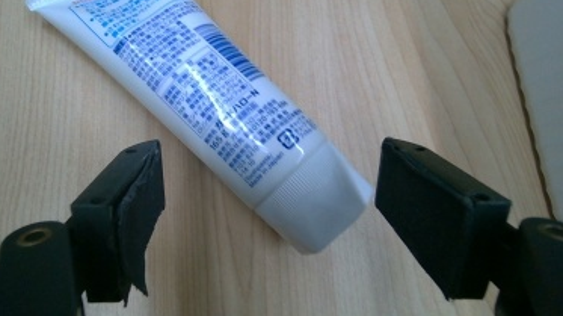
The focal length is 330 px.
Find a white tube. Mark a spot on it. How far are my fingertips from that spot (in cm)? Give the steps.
Where the fingertips would meet: at (268, 155), depth ≈ 11.2 cm
White tube: at (119, 5), depth ≈ 13.6 cm
Ahead = object depth − fingertip depth = 13.6 − 11.2 = 2.4 cm
Right of the fingertips ≈ -6.0 cm
Down from the fingertips ≈ -6.1 cm
Total distance = √(ahead² + right² + down²) = √(2.4² + (-6.0)² + (-6.1)²) = 8.9 cm
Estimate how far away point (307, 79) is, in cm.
15.9
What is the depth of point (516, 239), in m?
0.063
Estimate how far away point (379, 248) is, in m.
0.145
